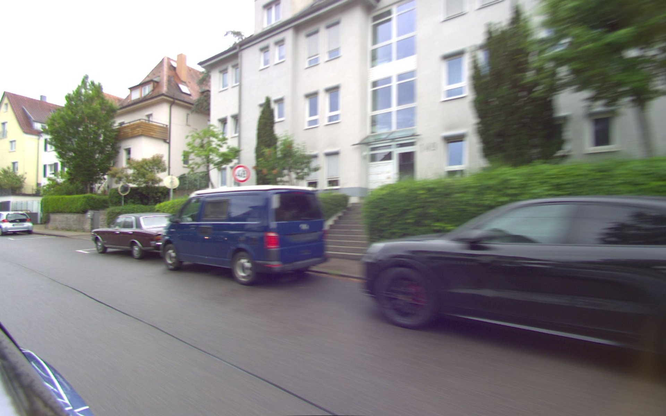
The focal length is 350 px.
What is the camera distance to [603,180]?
19.9 ft

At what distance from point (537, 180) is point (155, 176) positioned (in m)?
20.8

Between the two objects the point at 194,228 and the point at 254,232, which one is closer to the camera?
the point at 254,232

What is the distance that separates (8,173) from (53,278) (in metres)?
46.0

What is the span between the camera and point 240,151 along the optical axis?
16.0 meters

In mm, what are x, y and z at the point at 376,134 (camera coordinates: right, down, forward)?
(2052, -2983, 14662)

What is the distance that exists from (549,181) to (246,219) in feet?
19.6

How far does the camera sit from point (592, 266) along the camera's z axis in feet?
10.4

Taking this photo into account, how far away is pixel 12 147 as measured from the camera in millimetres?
45961

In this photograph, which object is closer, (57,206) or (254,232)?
(254,232)

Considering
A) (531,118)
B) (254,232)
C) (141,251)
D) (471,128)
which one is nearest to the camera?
(254,232)

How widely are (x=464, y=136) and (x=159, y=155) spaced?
19347 mm

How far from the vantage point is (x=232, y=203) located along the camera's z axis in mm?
7415

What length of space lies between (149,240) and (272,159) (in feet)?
19.2

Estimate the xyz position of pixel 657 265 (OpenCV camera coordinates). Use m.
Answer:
(2.80, 0.48, 2.93)

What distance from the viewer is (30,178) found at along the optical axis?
44482 mm

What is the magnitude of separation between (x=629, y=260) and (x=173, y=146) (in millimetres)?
28913

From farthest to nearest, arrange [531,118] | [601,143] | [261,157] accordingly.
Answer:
[261,157] > [601,143] > [531,118]

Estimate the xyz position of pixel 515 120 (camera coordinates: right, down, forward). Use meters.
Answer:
(4.30, -1.93, 7.92)

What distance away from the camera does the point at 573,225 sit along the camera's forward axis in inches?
136

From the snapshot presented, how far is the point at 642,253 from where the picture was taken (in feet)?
9.76

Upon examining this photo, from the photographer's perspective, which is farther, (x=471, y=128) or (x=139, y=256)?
(x=471, y=128)

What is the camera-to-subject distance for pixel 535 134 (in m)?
7.95
